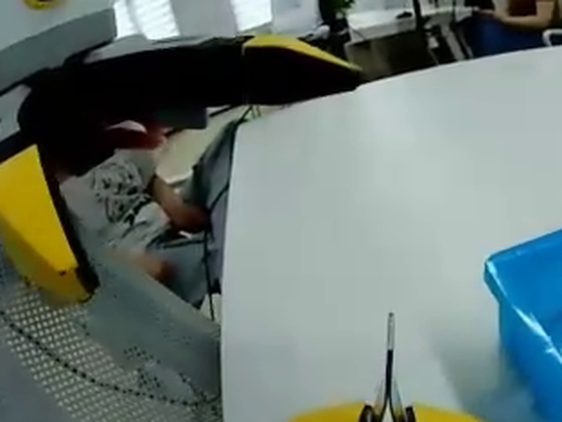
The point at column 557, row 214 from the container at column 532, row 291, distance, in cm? 11.5 cm.
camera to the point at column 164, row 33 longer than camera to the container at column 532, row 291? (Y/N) Y.
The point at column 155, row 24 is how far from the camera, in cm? 370.9 cm.
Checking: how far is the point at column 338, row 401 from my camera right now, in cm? 17.3 cm.
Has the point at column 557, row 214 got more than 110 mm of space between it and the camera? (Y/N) Y.
